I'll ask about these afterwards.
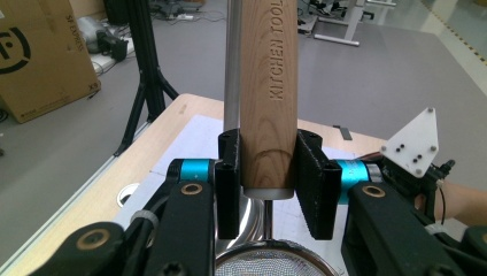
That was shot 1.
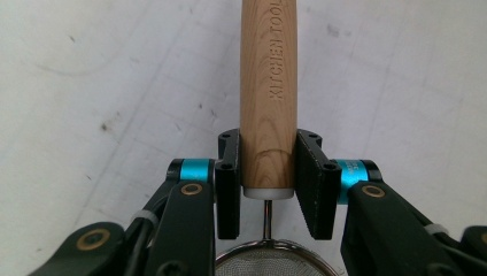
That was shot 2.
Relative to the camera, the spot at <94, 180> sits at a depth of 13 centimetres.
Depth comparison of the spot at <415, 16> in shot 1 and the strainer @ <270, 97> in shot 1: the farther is the spot at <415, 16> in shot 1.
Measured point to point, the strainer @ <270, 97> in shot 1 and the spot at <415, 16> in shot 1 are 506 centimetres apart.
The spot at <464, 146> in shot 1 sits 158 centimetres from the camera.
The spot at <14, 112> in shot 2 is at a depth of 13 centimetres.
